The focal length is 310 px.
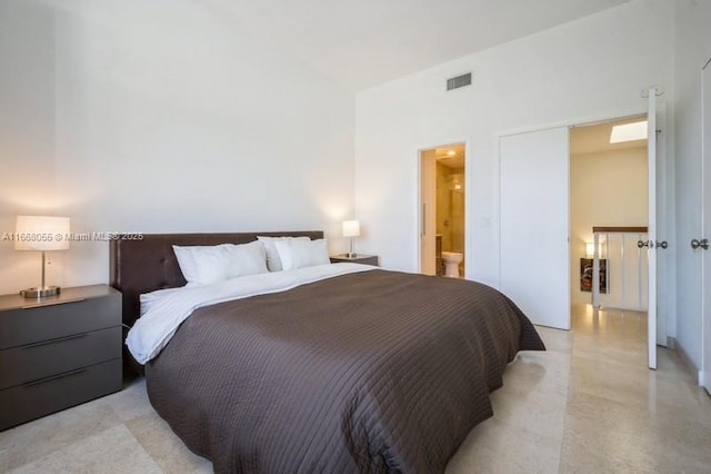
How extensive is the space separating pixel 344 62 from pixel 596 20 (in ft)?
8.58

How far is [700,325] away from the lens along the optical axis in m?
2.09

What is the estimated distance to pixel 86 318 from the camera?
1913mm

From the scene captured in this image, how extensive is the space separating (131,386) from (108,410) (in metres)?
0.29

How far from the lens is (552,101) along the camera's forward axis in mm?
3264

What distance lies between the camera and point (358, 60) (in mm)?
3855

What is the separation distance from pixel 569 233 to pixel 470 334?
233cm

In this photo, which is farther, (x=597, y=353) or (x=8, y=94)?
(x=597, y=353)

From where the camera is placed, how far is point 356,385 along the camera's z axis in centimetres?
99

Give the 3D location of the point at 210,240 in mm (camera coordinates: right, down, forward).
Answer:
(-1289, 35, 2777)

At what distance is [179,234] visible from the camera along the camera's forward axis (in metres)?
2.60

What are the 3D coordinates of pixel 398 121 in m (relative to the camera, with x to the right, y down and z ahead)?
(0.60, -1.61, 4.38)

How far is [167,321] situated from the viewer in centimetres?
175

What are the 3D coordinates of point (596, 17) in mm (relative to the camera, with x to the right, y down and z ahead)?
(2321, -2117, 3016)

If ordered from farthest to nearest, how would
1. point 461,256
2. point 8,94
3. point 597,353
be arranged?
point 461,256
point 597,353
point 8,94

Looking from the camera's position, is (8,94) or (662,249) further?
(662,249)

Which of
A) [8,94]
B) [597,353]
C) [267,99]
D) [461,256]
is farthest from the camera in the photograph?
[461,256]

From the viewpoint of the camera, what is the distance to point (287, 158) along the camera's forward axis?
3.73 m

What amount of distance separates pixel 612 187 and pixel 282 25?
5.32 m

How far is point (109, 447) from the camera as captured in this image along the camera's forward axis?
5.05 feet

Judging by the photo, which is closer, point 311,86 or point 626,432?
point 626,432

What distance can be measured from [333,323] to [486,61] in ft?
12.0

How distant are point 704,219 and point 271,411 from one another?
2816 millimetres
